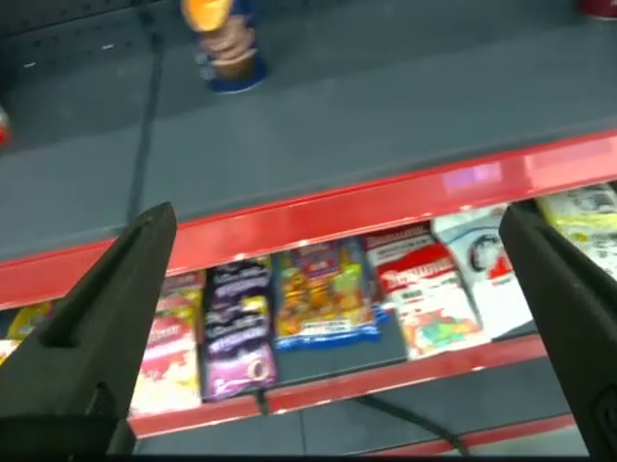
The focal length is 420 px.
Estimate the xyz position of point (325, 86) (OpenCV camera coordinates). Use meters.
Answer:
(0.017, -0.137, 0.408)

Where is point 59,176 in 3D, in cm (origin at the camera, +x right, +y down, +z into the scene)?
(-23.0, -5.0, 39.5)

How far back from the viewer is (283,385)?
2.122ft

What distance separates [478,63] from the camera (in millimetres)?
391

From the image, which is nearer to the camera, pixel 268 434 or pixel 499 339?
pixel 499 339

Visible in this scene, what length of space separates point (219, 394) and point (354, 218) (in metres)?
0.451

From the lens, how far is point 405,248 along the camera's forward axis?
2.368 ft

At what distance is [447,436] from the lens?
919 mm

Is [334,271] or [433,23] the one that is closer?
[433,23]

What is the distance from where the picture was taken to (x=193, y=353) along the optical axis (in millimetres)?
680

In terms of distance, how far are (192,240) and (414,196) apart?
0.173m

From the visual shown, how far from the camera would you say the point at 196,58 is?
489 mm

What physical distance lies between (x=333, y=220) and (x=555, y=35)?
0.935 feet

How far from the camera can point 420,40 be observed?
432 mm

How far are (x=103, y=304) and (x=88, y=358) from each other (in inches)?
0.59

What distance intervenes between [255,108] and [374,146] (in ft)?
0.432

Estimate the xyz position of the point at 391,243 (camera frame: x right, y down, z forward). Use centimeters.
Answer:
(14.5, 2.3, 74.3)

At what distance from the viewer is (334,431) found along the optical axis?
959mm

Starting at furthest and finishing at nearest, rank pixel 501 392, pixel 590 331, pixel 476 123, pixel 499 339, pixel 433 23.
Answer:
1. pixel 501 392
2. pixel 499 339
3. pixel 433 23
4. pixel 476 123
5. pixel 590 331

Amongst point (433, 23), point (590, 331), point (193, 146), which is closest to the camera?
point (590, 331)

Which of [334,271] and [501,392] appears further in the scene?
[501,392]

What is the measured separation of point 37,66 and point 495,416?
1.050 meters

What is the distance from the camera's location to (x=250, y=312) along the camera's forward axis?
713 mm
